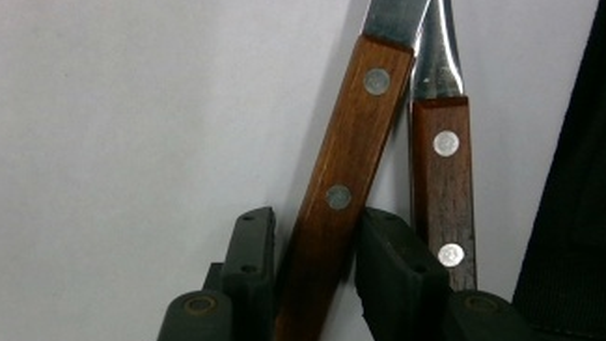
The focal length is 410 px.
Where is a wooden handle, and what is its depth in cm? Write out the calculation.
Location: (381, 64)
Endpoints: (299, 216), (352, 234)
Apparent size = sqrt((352 - 299)**2 + (234 - 216)**2) = 56 px
Real size ~ 1.4 cm
Distance = focal length * real size / apparent size = 410 * 1.4 / 56 = 10.2 cm
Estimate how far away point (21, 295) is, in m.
0.12
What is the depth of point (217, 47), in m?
0.10
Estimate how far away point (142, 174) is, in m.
0.11
